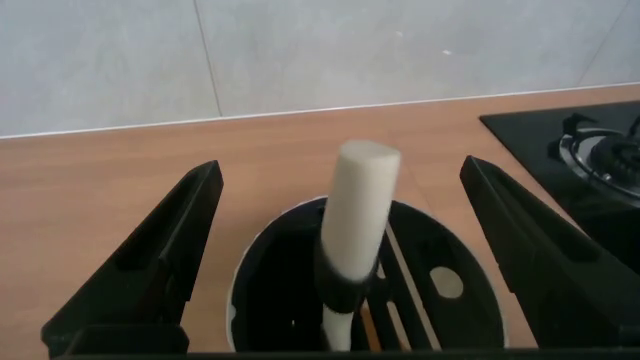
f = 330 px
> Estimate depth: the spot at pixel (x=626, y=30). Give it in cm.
63.5
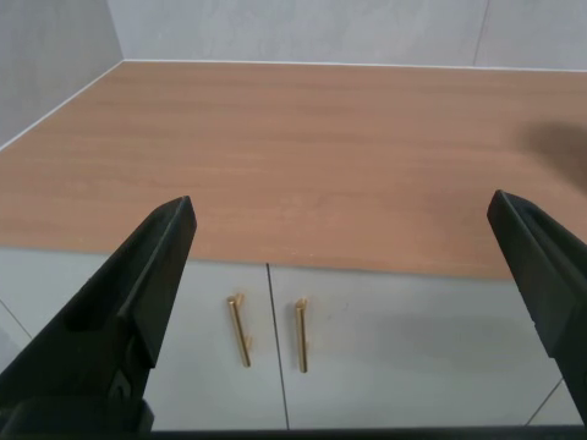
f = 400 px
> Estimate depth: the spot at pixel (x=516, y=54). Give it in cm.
83.3
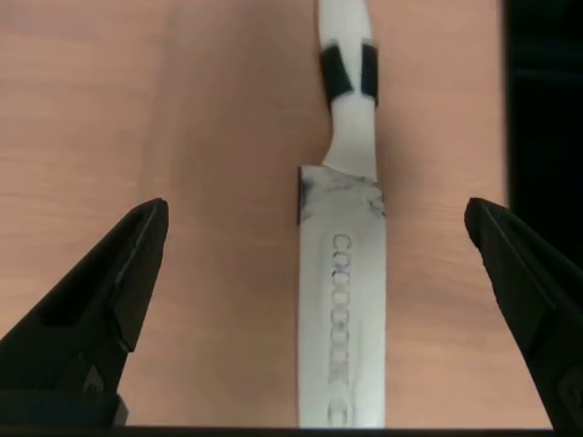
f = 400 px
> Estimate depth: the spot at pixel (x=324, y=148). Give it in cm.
23.3
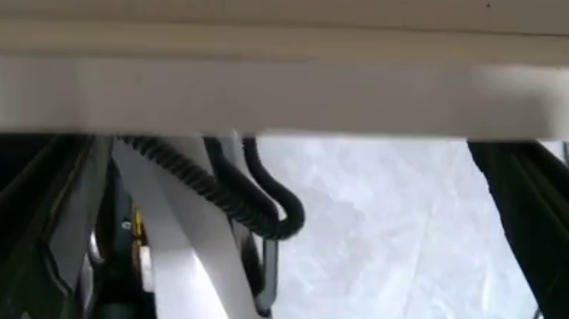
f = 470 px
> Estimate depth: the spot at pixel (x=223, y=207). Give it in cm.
49.3
